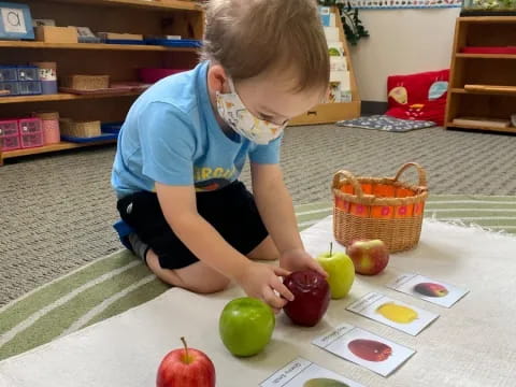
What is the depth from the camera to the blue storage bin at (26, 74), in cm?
194.4
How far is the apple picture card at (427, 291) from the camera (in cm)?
92.6
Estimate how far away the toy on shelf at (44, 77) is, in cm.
199.9
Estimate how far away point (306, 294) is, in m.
0.771
